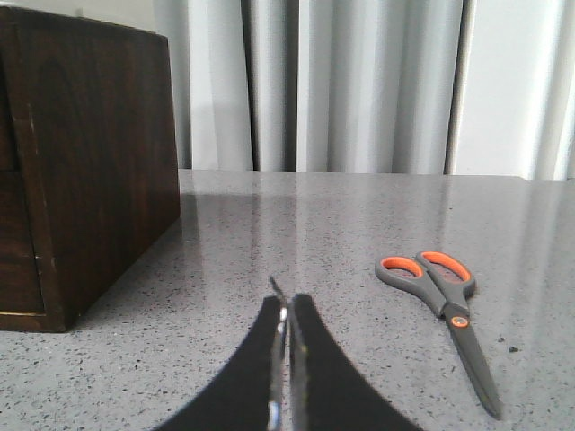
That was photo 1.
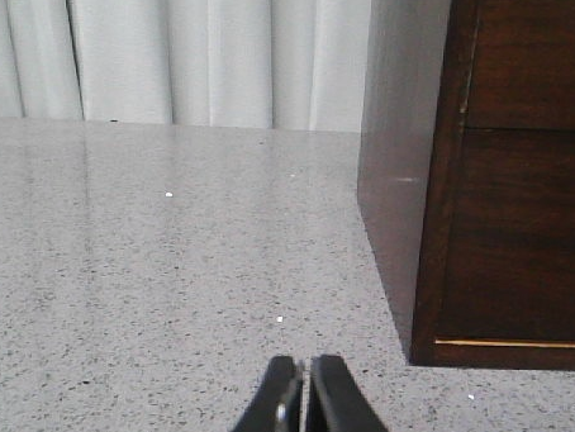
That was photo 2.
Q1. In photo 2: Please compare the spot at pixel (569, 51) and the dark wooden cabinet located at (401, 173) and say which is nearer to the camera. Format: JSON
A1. {"answer": "spot at pixel (569, 51)"}

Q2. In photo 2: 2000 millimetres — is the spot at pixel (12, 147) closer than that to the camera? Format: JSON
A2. {"answer": true}

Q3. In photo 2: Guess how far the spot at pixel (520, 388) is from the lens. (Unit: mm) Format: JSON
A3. {"answer_mm": 283}

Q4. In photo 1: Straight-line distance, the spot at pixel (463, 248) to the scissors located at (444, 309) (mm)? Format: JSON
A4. {"answer_mm": 148}

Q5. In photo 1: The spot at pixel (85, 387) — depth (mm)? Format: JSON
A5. {"answer_mm": 254}

